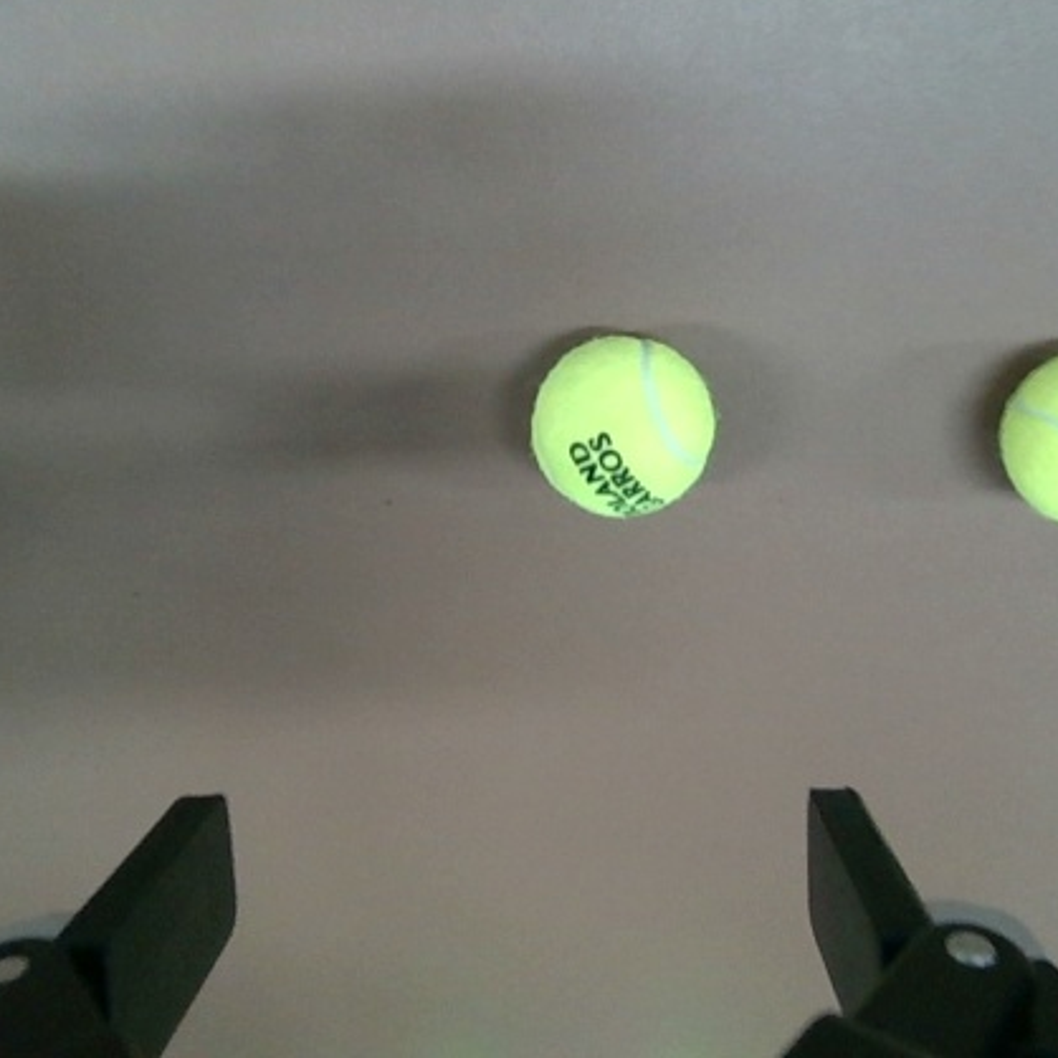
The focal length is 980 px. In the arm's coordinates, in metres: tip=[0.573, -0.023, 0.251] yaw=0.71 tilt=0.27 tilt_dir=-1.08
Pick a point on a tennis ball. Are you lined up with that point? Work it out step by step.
Tennis ball: pixel (621, 426)
Going straight down, the gripper lands at: (581, 417)
Error right in the image ≈ 0.014 m
Error up in the image ≈ -0.003 m
Image right, in the arm's axes = (cos(yaw), sin(yaw)) = (cos(0.71), sin(0.71)) = (0.758, 0.652)
Image up, in the arm's axes = (-sin(yaw), cos(yaw)) = (-0.652, 0.758)
Move = error right · image right + error up · image up = 0.014 · (0.758, 0.652) + (-0.003) · (-0.652, 0.758) = (0.013, 0.007) m
Goal = tip + move = (0.573, -0.023) + (0.013, 0.007) = (0.586, -0.016) m
Distance to move = √(0.013² + 0.007²) = 0.015 m
Lined up (within 0.02 m)? 0.015 < 0.02, so yes
